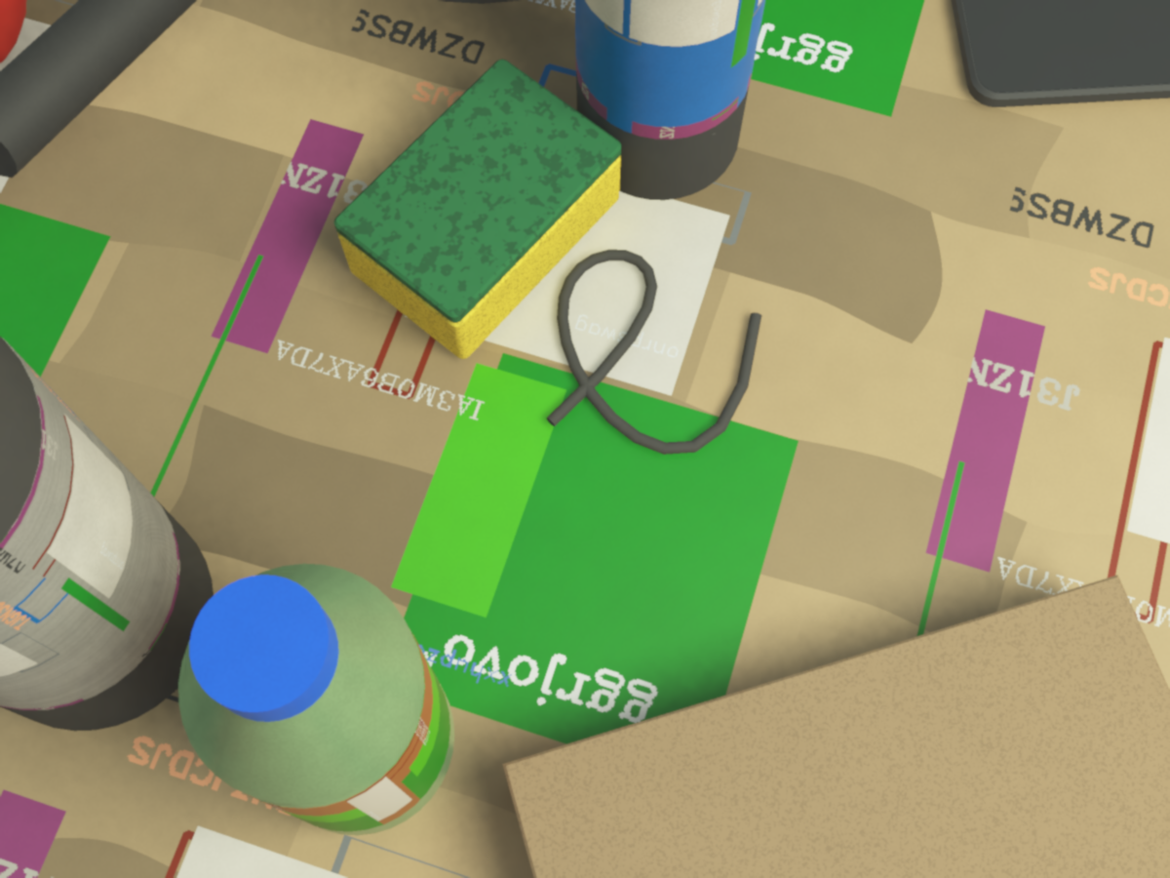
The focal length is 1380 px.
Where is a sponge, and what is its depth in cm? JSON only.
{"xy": [481, 207], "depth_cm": 45.5}
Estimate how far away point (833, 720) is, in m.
0.397
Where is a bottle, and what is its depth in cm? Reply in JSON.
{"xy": [316, 699], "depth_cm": 30.5}
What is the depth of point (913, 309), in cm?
48.2
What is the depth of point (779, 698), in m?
0.399
